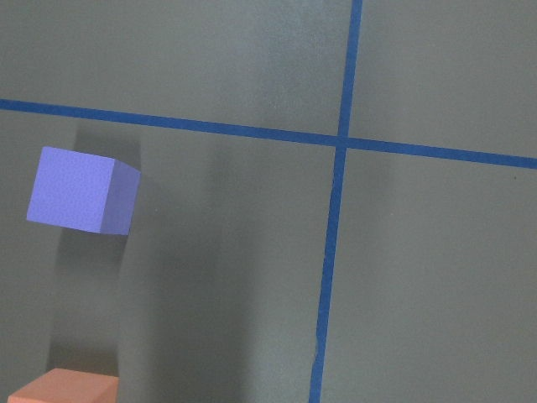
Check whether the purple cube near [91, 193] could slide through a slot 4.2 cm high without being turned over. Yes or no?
No
